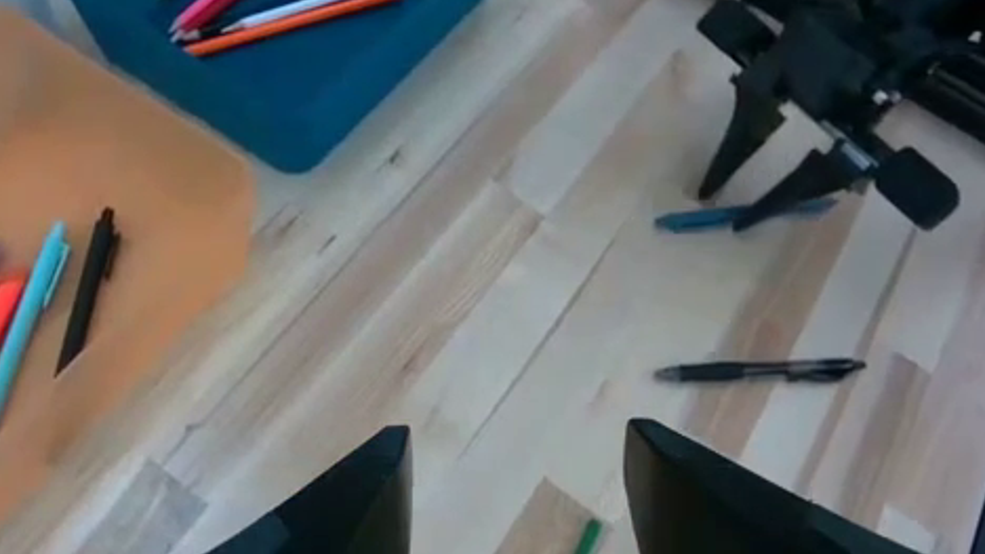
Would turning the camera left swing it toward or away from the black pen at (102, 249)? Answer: Toward
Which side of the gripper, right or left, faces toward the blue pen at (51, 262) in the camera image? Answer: Left
